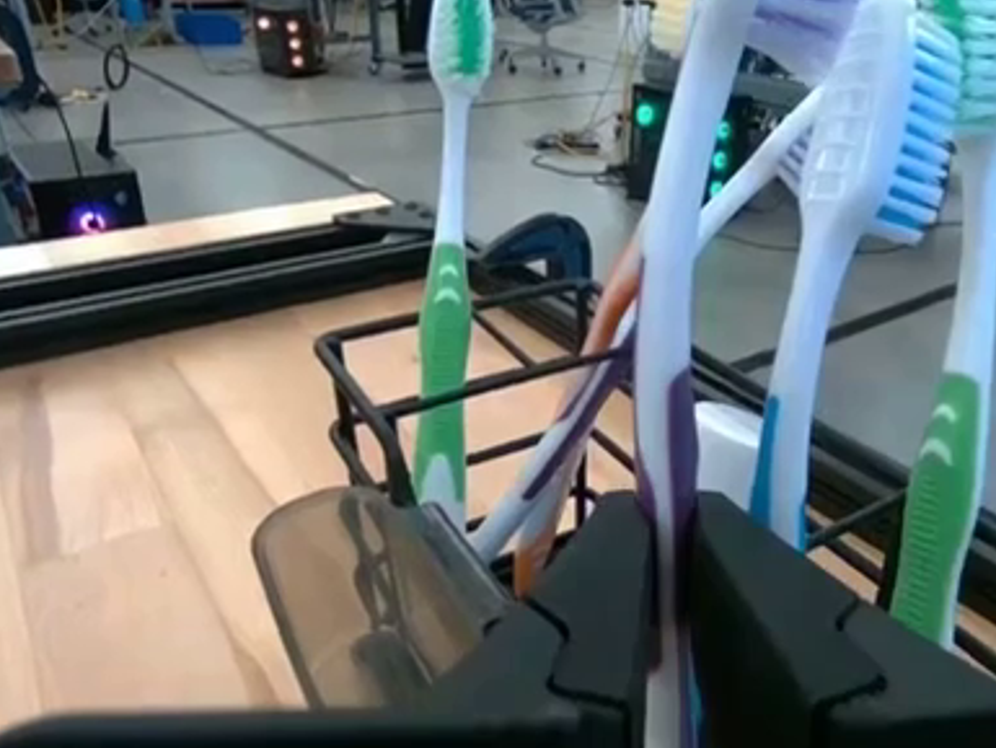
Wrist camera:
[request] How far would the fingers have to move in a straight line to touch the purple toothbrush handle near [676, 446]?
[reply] 0.016 m
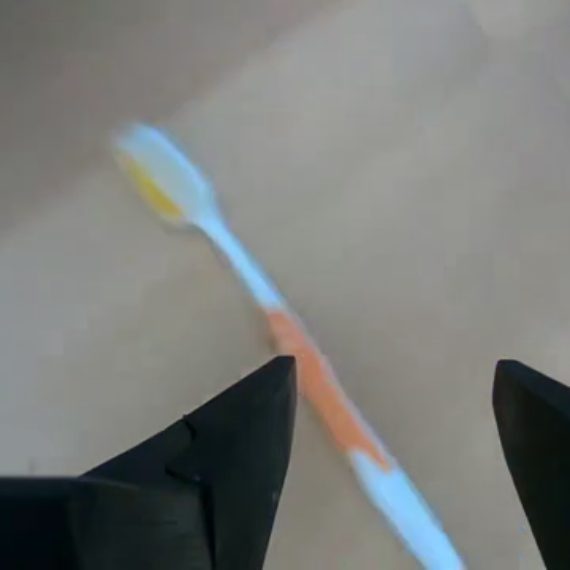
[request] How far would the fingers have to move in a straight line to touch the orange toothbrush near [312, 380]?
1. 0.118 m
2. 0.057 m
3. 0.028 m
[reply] 2
